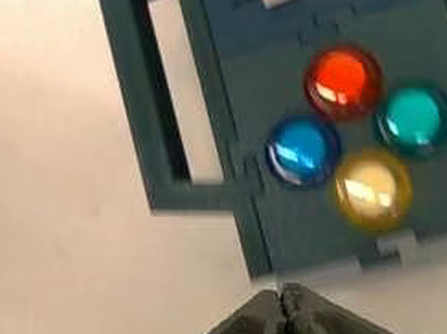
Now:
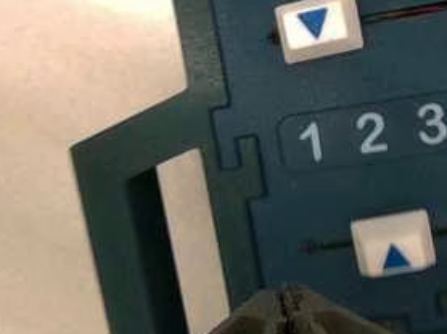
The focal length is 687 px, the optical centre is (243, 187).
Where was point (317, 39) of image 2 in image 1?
out of view
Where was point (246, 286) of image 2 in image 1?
[201, 34]
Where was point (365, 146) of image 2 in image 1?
out of view
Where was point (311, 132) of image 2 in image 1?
out of view
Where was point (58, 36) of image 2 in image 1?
out of view
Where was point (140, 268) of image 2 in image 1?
[137, 37]
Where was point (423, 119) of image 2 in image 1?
out of view
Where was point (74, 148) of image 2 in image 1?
out of view
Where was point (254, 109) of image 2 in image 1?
out of view
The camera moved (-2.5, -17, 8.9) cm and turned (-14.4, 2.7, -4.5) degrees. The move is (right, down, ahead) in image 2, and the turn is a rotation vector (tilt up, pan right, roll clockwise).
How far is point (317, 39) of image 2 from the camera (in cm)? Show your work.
In image 1: out of view, so can't triangulate
Estimated depth ≈ 15.5 cm
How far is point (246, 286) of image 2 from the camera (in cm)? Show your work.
In image 1: (201, 34)
Lens distortion: small
Without the rotation = (201, 34) rotated by (14.4, -2.7, 4.5) degrees = (183, -168)
Disparity in y = -168 - 286 = -454 px
Pixels from centre = -168 - 187 = -355 px
Depth = (focal length · move down - pixels from centre · move ahead) / disparity = (687 · (-17) - (-355) · 8.9) / (-454) = (-11679 - (-3159.5)) / (-454) = -8519.5 / (-454) = 18.8 cm
